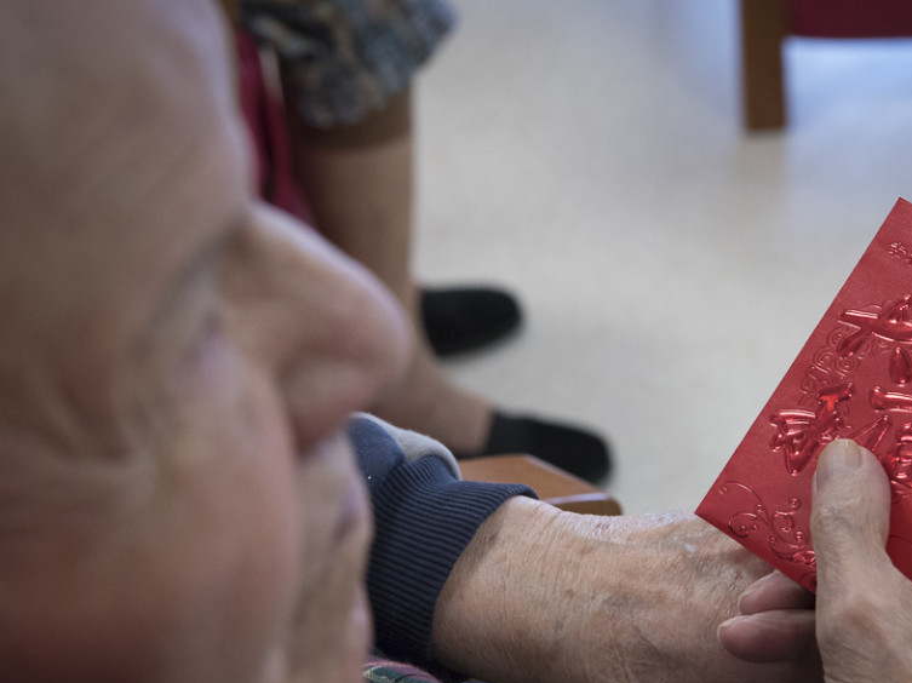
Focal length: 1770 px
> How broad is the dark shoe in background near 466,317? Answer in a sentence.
The span of the dark shoe in background near 466,317 from edge to edge is 9.5 centimeters.
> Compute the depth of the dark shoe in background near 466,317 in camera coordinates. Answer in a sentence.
In this image, the depth of the dark shoe in background near 466,317 is roughly 264.1 centimeters.
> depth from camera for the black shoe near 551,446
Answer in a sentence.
The depth of the black shoe near 551,446 is 231.2 centimeters.
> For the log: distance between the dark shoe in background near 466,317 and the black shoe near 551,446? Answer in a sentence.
The vector from the dark shoe in background near 466,317 to the black shoe near 551,446 has a length of 40.6 centimeters.
